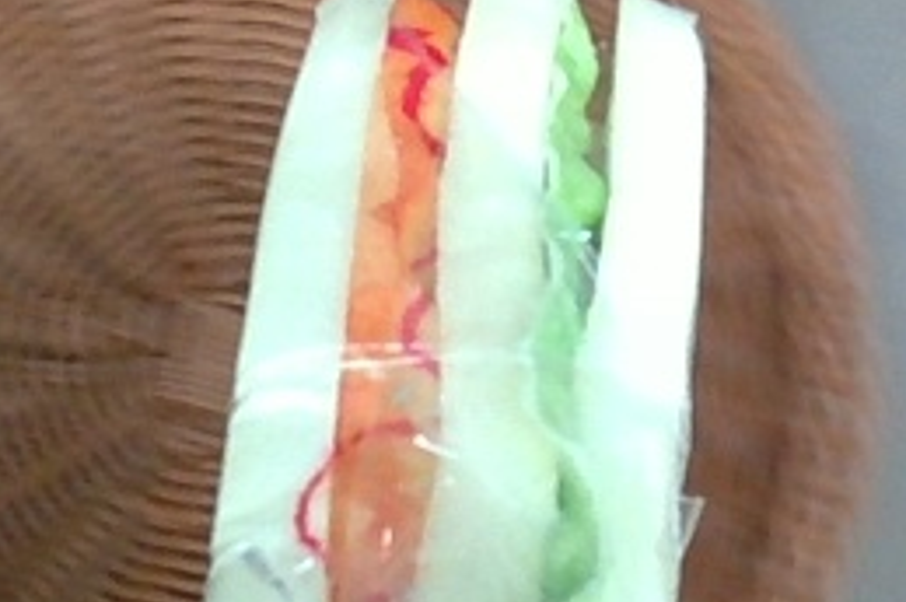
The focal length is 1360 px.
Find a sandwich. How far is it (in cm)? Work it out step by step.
Location: (446, 519)
Edges: (223, 478), (688, 532)
Size in pixels = √((688 - 223)² + (532 - 478)²) = 468 px
Actual size ≈ 3.7 cm
Depth = focal length × actual size / size in pixels = 1360 × 3.7 / 468 = 10.8 cm
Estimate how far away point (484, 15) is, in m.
0.123
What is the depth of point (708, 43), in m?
0.298
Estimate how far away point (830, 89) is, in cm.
35.1
